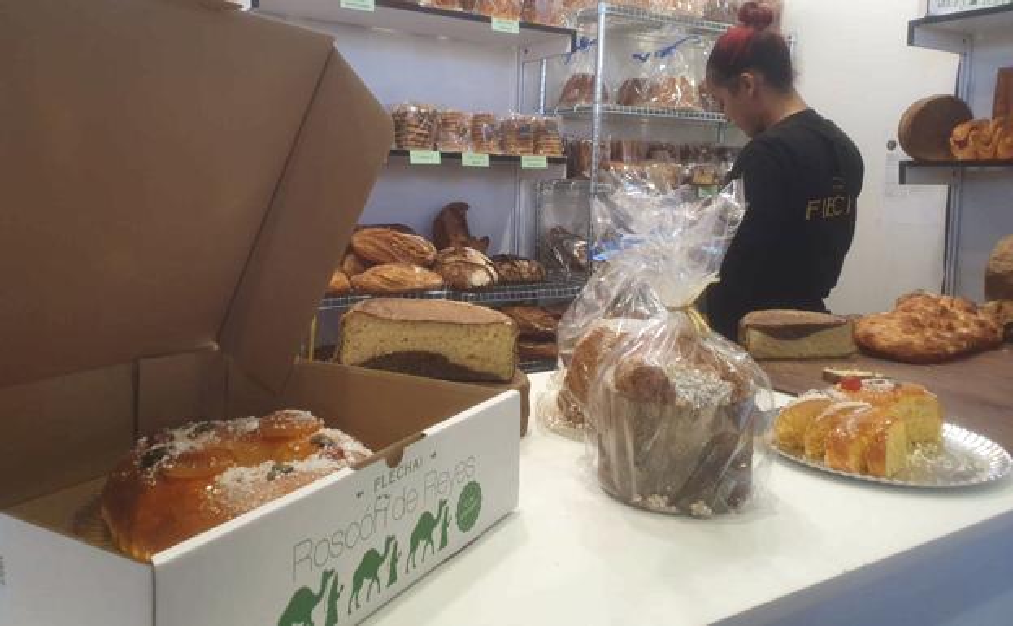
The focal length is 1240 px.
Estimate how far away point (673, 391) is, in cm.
145.1
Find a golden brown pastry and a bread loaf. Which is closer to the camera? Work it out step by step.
Golden brown pastry: pixel (217, 475), depth ≈ 133.9 cm
Bread loaf: pixel (795, 335), depth ≈ 229.5 cm
Compare the depths: 133.9 < 229.5
Closer to the camera: golden brown pastry
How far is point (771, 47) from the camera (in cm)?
271.2
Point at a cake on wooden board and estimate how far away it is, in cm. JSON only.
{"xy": [430, 340], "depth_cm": 165.8}
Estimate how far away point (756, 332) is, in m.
2.282
